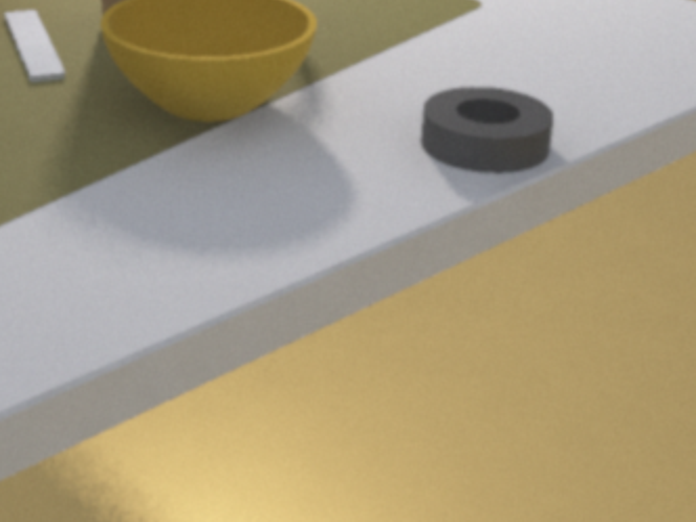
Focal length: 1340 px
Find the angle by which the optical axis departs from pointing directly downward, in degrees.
60 deg
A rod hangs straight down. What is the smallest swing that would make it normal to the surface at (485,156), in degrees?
90 deg
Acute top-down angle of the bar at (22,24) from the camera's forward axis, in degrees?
22 deg
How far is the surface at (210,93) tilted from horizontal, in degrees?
57 deg
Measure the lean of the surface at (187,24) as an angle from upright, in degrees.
30 deg
